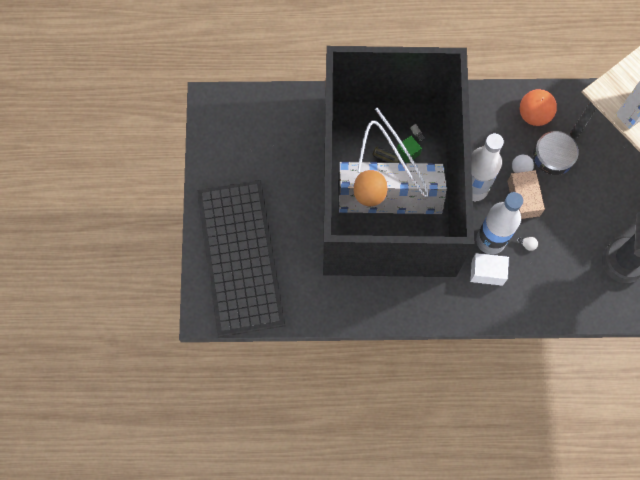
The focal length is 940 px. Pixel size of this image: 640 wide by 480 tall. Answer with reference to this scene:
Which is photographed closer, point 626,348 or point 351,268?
point 351,268

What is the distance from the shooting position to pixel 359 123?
6.306 feet

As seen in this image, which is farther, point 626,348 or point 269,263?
point 626,348

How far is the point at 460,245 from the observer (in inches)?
64.11

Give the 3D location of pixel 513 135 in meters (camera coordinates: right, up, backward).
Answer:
(0.396, 0.214, -1.919)

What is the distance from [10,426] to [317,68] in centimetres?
133.6

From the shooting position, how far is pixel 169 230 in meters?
2.653

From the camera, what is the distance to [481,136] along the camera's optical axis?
1.918m

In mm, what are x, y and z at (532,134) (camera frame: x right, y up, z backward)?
(436, 216, -1920)

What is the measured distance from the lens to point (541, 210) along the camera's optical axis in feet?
6.003

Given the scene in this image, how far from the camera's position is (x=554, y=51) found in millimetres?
2827

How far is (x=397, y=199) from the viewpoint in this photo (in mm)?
1746

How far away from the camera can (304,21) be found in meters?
2.855

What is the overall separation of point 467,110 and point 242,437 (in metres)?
1.190

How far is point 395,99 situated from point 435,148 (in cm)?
13.0

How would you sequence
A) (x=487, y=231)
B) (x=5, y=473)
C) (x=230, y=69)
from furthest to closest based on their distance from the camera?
(x=230, y=69) > (x=5, y=473) > (x=487, y=231)

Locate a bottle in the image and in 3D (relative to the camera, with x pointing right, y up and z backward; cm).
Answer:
[500, 224], at (32.7, 2.8, -169.6)

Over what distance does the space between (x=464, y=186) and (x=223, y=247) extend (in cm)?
48.7
